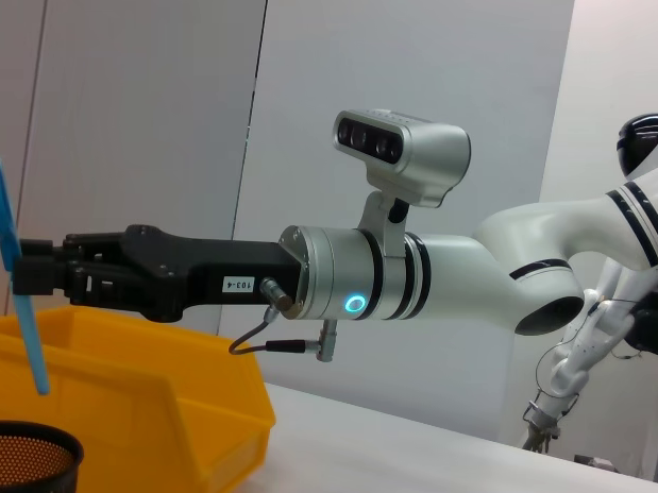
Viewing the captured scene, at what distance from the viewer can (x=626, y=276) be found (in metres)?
1.795

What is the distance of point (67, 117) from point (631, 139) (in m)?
1.718

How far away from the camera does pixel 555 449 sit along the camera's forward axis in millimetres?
2447

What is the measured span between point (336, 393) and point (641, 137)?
1413mm

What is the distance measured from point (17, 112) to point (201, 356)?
249 millimetres

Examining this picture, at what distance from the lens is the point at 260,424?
0.546m

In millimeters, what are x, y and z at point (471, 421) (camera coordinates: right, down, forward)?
(182, 224, 833)

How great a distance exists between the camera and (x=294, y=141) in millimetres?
894

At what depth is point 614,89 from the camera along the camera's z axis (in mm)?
2319

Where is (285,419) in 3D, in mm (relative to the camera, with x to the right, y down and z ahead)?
(-50, 199, 745)

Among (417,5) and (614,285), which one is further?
(614,285)

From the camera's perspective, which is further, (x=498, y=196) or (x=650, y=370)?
(x=650, y=370)

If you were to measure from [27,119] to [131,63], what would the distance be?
0.489 ft

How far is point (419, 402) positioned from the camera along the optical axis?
2.787 ft

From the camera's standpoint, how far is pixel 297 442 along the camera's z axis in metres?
0.683

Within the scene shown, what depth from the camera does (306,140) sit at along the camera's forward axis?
89.0 centimetres

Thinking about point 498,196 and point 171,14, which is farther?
point 498,196
